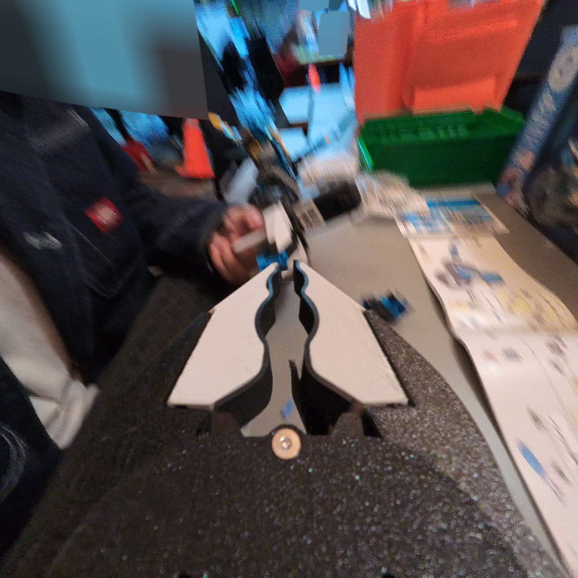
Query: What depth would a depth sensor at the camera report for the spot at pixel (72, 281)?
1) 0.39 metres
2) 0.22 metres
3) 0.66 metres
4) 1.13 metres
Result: 2) 0.22 metres
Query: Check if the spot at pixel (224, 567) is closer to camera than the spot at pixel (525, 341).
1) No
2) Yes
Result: 2) Yes
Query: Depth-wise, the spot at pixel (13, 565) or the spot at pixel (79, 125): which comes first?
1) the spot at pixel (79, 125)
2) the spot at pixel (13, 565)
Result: 2) the spot at pixel (13, 565)
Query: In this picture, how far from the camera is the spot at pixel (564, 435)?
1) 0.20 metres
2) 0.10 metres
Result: 1) 0.20 metres
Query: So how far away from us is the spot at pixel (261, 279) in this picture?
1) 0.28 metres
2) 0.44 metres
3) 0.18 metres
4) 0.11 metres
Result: 4) 0.11 metres
